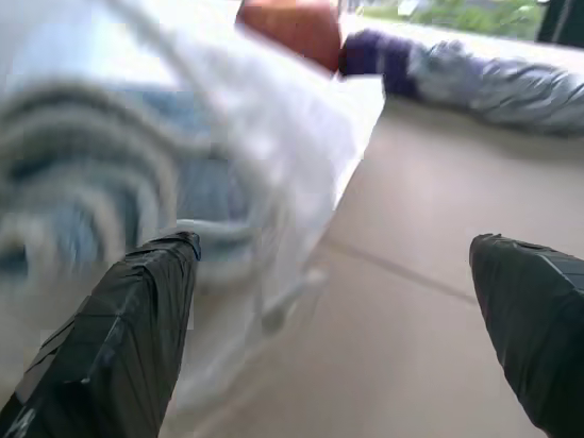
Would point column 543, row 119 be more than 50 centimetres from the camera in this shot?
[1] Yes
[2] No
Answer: 2
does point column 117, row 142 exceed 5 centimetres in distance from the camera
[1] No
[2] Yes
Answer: 2
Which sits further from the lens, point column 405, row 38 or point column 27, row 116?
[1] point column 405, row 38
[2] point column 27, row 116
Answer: 1
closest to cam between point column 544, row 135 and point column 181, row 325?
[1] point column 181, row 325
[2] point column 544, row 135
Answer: 1
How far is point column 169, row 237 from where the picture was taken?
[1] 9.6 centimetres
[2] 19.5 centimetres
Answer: 1
